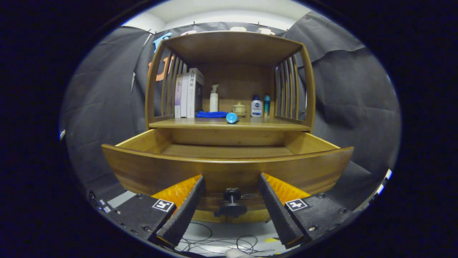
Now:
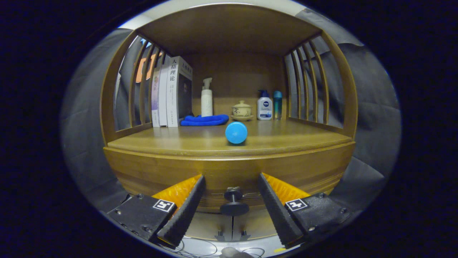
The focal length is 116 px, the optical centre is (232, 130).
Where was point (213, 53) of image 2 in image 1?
[218, 59]
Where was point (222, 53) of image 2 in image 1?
[226, 59]
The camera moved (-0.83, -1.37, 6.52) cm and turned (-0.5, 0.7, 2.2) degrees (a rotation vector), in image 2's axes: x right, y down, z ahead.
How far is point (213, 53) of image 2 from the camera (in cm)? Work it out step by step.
Same point in image 1: (218, 59)
Lens distortion: too large to triangulate
Depth: about 42.3 cm
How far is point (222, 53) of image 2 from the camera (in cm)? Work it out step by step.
Same point in image 1: (226, 59)
Lens distortion: too large to triangulate
Depth: about 42.5 cm
